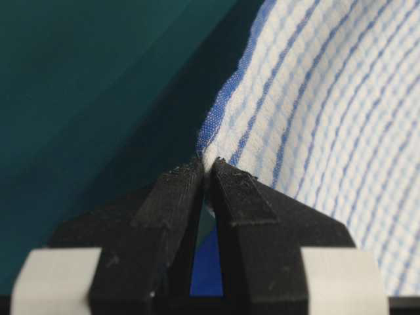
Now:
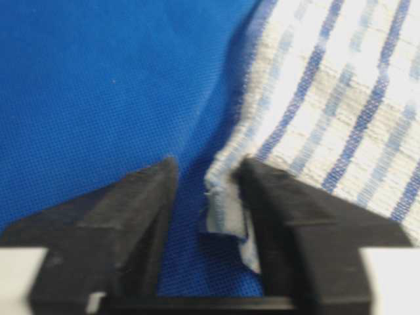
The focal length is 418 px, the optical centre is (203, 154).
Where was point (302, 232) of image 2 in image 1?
on the gripper
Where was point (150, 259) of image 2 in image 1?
on the gripper
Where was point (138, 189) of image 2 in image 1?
on the gripper
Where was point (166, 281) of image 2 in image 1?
on the gripper
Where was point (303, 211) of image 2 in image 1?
on the gripper
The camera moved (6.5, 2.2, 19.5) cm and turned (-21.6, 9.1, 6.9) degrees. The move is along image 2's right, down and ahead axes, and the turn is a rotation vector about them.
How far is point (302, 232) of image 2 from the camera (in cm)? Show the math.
Same point in image 1: it moves with the camera, so can't triangulate
Depth by eye ≈ 6.8 cm
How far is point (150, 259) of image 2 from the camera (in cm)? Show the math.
Same point in image 1: it moves with the camera, so can't triangulate
Depth by eye ≈ 8.9 cm
